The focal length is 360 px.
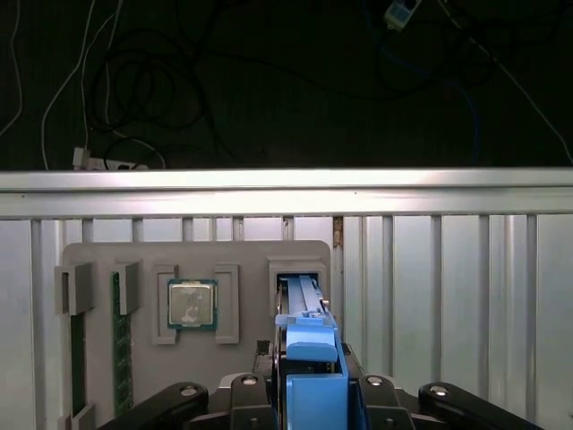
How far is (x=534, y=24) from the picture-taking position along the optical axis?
1.131m

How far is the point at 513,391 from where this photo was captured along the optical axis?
0.955 feet

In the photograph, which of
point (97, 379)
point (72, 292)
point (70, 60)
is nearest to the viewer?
point (72, 292)

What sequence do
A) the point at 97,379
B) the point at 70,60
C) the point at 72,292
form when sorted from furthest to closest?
1. the point at 70,60
2. the point at 97,379
3. the point at 72,292

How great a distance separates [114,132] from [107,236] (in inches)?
38.43

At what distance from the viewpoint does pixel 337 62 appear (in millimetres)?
1119

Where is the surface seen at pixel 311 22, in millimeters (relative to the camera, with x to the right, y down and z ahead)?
(78, -623, 1111)

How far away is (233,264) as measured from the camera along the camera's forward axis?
26.8 centimetres

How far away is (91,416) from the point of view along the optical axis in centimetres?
26.7

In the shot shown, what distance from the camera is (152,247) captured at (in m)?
0.272

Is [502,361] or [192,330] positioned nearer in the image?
[192,330]

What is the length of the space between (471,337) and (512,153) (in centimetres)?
107.9

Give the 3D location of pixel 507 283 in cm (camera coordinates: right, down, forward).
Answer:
(18.2, 5.3, 29.0)

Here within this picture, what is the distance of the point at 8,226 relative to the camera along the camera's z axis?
0.910ft

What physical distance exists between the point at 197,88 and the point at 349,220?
983mm

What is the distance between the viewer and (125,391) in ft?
0.863

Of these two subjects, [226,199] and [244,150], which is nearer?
[226,199]

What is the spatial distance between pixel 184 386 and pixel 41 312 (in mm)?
241

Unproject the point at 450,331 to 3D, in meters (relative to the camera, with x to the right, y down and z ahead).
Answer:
(0.135, 0.092, 0.289)

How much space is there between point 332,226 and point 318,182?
37 mm

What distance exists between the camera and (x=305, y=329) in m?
0.137

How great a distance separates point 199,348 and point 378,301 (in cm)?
14.7
